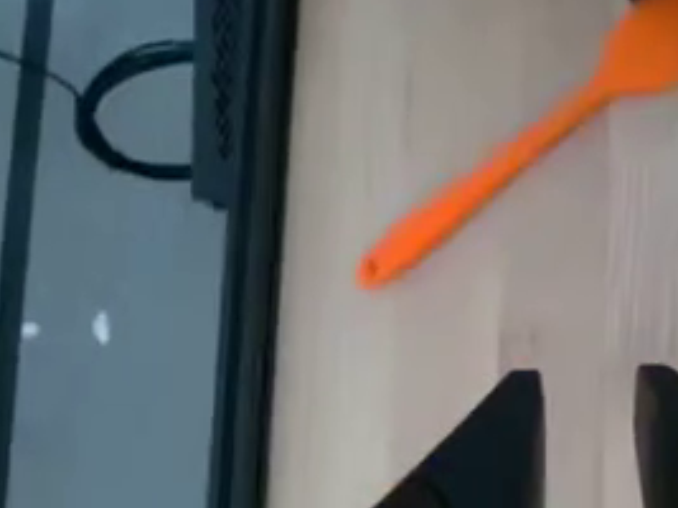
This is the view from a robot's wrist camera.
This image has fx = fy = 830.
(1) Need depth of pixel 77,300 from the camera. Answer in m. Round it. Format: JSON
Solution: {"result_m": 1.62}
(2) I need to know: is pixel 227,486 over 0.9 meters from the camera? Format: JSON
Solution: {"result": false}
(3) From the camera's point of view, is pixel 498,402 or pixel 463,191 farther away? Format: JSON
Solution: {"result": "pixel 463,191"}
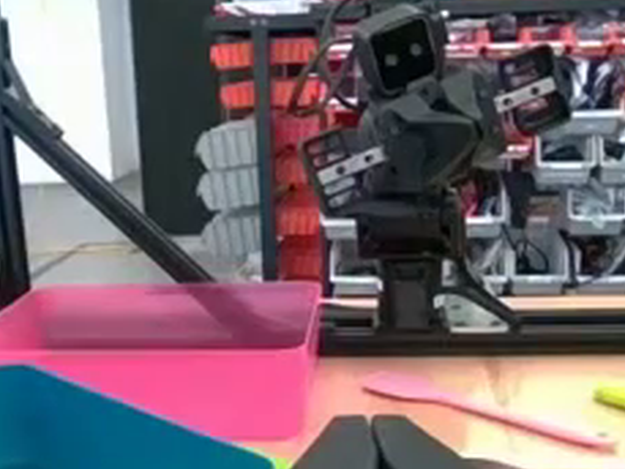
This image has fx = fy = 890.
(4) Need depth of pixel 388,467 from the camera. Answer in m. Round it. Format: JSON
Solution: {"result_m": 0.09}
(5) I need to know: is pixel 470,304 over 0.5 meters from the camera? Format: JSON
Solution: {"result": true}
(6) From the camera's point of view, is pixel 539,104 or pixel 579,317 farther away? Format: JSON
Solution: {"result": "pixel 579,317"}
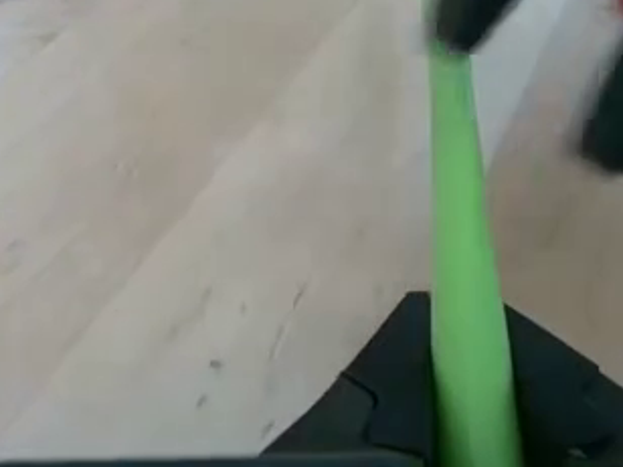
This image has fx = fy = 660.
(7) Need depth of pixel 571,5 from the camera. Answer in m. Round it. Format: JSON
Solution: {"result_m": 0.17}
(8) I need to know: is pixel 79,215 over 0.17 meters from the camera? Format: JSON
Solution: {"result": false}
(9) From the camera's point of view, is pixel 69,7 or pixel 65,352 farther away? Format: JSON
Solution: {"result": "pixel 69,7"}
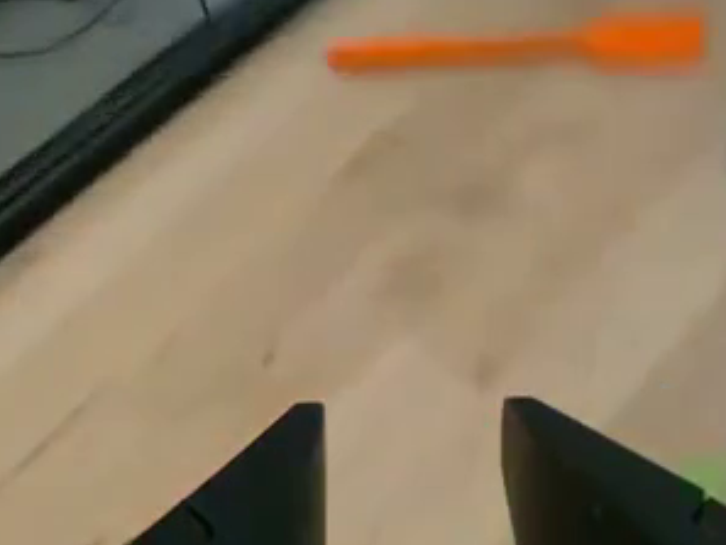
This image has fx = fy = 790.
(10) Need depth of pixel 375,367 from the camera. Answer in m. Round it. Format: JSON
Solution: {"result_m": 0.36}
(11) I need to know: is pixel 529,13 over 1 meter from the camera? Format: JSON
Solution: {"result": false}
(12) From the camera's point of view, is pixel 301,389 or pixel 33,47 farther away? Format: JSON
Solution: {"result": "pixel 33,47"}
